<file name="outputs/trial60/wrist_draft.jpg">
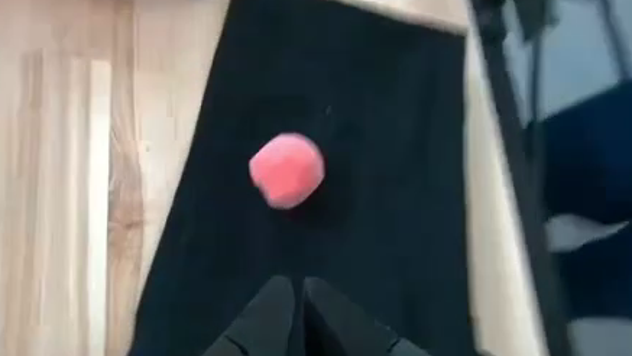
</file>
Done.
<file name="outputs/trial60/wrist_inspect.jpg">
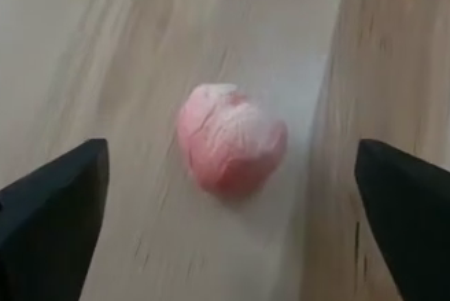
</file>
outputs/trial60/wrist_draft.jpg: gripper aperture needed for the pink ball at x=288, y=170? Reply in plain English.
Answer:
Around 3.3 centimeters across.
